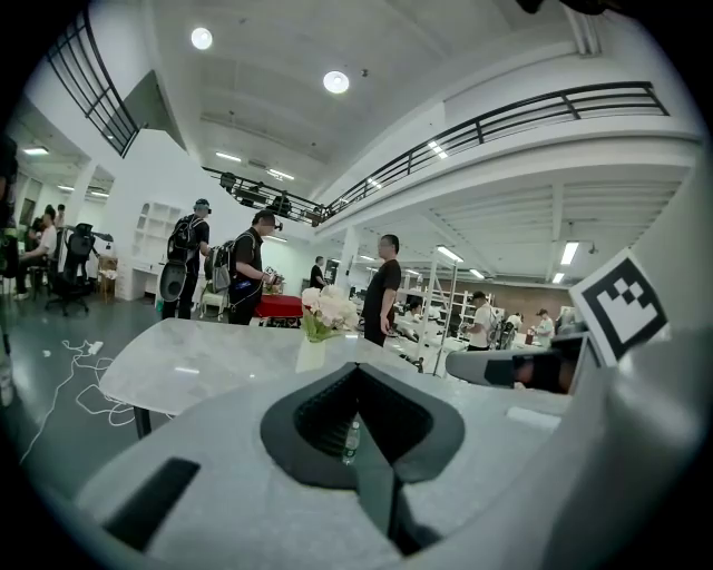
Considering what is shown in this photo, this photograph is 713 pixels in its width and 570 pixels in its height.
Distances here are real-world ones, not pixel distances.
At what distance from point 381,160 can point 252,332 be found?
5.507 m

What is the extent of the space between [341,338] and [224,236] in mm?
3352

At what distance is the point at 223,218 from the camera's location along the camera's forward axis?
277.6 centimetres

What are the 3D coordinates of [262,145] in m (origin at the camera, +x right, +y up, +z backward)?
(-3.667, 5.199, -4.950)

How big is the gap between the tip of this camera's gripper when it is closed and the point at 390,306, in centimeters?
141.9

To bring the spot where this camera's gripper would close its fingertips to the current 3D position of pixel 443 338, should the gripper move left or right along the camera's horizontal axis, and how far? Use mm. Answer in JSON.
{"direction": "right", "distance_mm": 1179}

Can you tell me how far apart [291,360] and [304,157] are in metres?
7.575

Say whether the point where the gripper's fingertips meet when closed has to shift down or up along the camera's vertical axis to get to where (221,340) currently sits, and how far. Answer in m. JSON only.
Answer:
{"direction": "down", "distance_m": 0.205}

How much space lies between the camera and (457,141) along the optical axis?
1953mm

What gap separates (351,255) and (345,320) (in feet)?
10.273

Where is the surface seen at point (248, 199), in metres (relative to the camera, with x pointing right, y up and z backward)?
(-3.319, 2.448, -4.356)

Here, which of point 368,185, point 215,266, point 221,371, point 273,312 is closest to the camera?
point 221,371

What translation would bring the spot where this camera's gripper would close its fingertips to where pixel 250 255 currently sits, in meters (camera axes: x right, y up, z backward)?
(-0.962, 0.268, -1.234)

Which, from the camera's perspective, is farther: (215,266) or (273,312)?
(273,312)

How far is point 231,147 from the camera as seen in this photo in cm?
478.7

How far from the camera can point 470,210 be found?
2.353 m

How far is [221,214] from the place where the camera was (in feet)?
8.979

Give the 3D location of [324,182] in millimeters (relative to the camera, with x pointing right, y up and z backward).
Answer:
(-1340, 4017, -6291)

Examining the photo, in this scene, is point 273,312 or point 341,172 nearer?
point 273,312

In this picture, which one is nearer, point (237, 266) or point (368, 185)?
point (237, 266)

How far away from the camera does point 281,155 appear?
5572 mm

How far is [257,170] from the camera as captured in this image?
6144 millimetres

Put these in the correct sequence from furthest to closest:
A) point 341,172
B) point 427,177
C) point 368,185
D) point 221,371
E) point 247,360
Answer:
point 341,172
point 368,185
point 427,177
point 247,360
point 221,371

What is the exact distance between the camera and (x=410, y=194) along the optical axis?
87.90 inches

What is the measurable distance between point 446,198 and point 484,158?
2.198ft

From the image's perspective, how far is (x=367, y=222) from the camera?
3223mm

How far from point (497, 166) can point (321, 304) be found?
2152 millimetres
